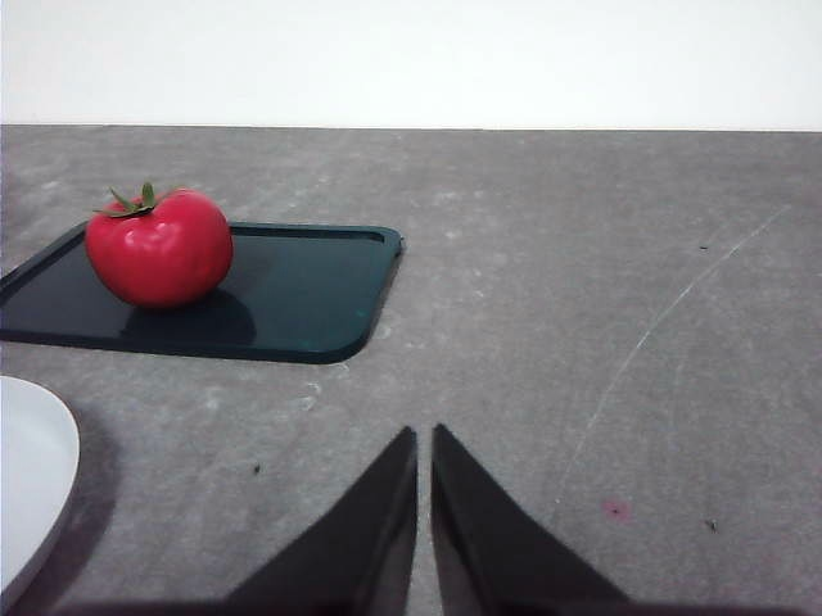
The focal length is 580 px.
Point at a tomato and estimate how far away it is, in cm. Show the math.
Location: (161, 250)
Edges: (159, 196), (159, 307)
Span in pixels = 307 - 196 = 111 px
True span ~ 6.9 cm
Depth = focal length * true span / span in pixels = 580 * 6.9 / 111 = 36.1 cm
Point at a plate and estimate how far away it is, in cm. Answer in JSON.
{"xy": [41, 439], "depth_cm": 27.9}
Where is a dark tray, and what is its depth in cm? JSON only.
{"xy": [298, 298], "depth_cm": 38.6}
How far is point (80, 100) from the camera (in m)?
0.74
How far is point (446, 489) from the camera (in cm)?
9.4
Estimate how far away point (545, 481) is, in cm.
25.8
